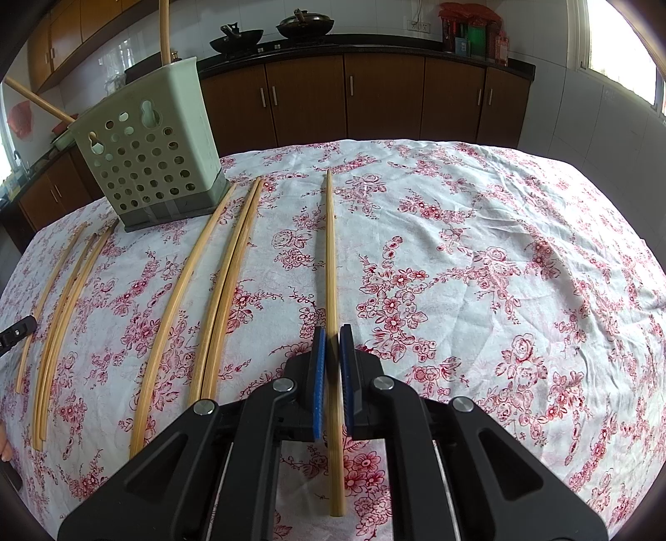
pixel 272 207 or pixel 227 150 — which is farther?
pixel 227 150

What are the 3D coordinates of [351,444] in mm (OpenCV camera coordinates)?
(8, 77, 95)

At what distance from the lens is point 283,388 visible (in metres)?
0.073

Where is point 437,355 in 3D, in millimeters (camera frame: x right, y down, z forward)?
(54, 44, 121)

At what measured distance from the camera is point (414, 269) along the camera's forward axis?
6.30 inches

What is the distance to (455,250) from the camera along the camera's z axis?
0.170 meters

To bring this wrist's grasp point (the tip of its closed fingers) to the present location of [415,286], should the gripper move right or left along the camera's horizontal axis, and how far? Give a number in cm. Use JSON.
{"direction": "right", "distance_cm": 4.9}

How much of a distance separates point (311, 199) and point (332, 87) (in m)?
1.164

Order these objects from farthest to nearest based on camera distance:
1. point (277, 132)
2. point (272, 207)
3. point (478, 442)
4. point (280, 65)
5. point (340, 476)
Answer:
point (277, 132) → point (280, 65) → point (272, 207) → point (340, 476) → point (478, 442)

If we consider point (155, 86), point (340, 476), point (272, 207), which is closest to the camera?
point (340, 476)

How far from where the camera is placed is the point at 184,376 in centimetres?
11.8

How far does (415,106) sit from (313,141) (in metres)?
0.588

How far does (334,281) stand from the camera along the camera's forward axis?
154 millimetres

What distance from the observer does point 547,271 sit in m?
0.146

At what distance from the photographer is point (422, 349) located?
12.3 centimetres

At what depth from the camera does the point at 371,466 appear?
8.7 centimetres

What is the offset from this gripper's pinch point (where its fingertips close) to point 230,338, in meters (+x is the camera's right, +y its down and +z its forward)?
(-0.059, 0.002, 0.005)

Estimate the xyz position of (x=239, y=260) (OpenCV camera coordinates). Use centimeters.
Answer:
(-6.4, -0.7, 17.1)

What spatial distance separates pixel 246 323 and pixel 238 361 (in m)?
0.024

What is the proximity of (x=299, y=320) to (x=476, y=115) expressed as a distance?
1.594m

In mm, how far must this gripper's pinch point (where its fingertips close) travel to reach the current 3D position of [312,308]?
25

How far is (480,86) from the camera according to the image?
973 millimetres

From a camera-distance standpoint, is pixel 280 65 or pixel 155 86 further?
pixel 280 65

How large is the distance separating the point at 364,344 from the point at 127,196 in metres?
0.252

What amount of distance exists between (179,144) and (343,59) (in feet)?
3.897

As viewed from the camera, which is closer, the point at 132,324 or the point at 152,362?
the point at 152,362

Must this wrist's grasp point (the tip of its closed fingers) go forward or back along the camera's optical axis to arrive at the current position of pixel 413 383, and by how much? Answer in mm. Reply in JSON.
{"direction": "back", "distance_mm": 18}
